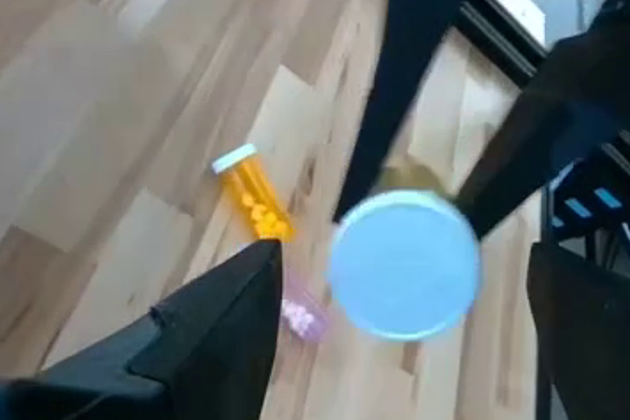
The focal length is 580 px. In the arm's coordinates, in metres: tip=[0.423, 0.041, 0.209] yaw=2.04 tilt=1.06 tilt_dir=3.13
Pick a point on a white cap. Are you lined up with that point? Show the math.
White cap: at (405, 243)
Spot straight below the gripper: (417, 269)
Offset right in the image: about -0.007 m
Offset up in the image: about 0.001 m
Image right, in the arm's axes = (cos(yaw), sin(yaw)) = (cos(2.04), sin(2.04)) = (-0.452, 0.892)
Image up, in the arm's axes = (-sin(yaw), cos(yaw)) = (-0.892, -0.452)
Move = offset right * image right + offset up * image up = -0.007 * (-0.452, 0.892) + 0.001 * (-0.892, -0.452) = (0.002, -0.007) m
Target = tip + move = (0.423, 0.041) + (0.002, -0.007) = (0.425, 0.034) m
Distance to move = sqrt(0.002^2 + (-0.007)^2) = 0.007 m
Lined up (within 0.02 m)? 0.007 < 0.02, so yes
